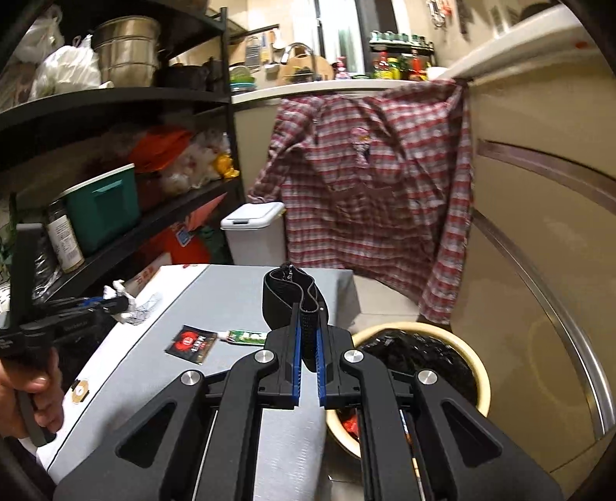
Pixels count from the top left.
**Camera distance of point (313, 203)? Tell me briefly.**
Looks like 99.2 centimetres.

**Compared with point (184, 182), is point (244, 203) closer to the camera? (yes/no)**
No.

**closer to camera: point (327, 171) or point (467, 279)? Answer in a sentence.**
Point (467, 279) is the nearer one.

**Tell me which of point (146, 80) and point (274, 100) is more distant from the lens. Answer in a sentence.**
Point (274, 100) is the more distant one.

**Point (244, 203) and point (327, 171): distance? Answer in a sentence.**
The distance is about 40.6 centimetres.

